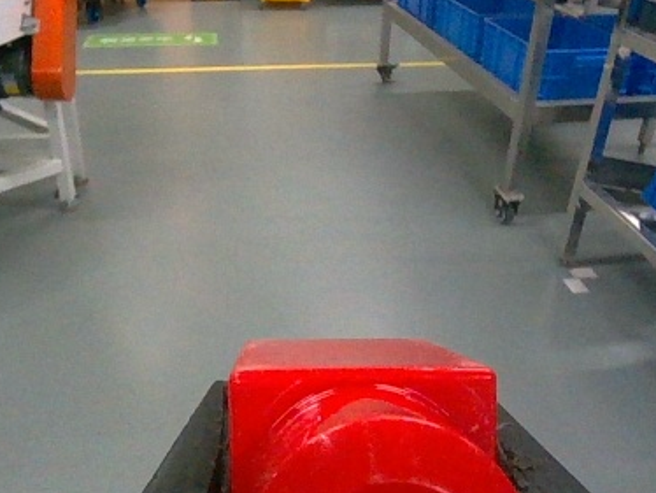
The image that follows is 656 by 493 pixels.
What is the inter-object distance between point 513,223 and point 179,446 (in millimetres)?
2323

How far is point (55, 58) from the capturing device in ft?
6.220

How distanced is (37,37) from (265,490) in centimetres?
207.9

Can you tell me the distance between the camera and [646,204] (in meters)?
2.073

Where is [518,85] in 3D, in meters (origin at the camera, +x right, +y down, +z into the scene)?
(0.584, -0.501, 2.229)

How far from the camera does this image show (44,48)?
189.4 cm

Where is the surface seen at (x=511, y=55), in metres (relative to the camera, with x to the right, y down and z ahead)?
(0.573, -0.604, 2.267)

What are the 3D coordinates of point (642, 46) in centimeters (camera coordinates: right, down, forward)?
(73.4, -46.9, 170.0)

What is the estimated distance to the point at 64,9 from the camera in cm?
191.1

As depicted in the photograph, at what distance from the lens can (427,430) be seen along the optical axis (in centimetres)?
6.8

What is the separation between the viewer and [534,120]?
2157 millimetres

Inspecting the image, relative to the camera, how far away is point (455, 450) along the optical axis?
0.067m

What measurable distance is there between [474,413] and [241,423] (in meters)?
0.027

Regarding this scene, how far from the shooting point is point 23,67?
1901 millimetres

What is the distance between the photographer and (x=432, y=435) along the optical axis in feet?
0.221
